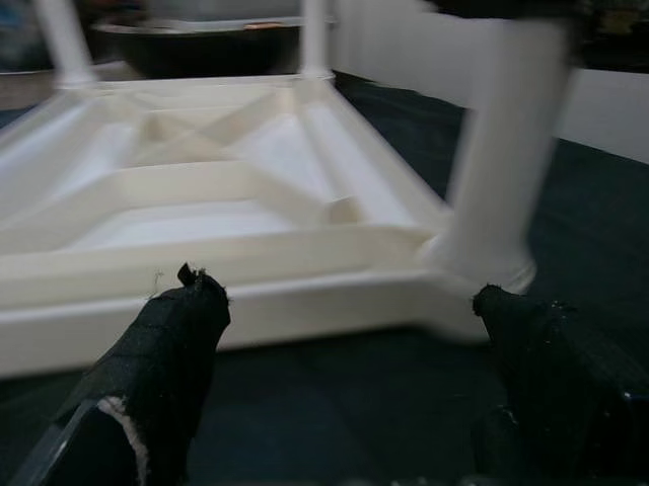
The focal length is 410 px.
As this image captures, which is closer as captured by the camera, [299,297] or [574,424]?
[574,424]

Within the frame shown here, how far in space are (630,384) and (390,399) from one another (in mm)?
116

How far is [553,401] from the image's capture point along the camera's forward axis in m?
0.073

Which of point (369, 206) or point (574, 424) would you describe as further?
point (369, 206)

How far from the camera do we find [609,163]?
0.370m

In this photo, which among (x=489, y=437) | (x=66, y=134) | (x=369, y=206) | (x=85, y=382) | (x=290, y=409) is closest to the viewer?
(x=85, y=382)

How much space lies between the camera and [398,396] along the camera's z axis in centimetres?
16.8

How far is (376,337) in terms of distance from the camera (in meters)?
0.191

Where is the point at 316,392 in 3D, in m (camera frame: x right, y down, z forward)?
(-0.005, 0.062, 0.168)

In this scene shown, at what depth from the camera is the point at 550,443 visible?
73mm

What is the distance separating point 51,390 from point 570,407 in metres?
0.186

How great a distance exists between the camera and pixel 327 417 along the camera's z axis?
0.159 meters

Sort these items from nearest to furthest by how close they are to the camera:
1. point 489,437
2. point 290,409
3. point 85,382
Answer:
point 85,382 → point 489,437 → point 290,409

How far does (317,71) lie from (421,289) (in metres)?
0.406

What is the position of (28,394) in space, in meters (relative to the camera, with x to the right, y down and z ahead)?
(-0.122, 0.062, 0.166)

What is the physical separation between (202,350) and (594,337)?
0.248 ft

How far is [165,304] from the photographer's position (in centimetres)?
8.3

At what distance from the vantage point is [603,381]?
6.2 centimetres

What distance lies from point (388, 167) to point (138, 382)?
0.825ft

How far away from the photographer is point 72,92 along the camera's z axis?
379 millimetres

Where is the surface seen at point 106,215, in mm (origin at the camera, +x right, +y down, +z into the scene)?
(-139, -16, 258)

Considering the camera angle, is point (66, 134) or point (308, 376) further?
point (66, 134)

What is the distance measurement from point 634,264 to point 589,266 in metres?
0.027
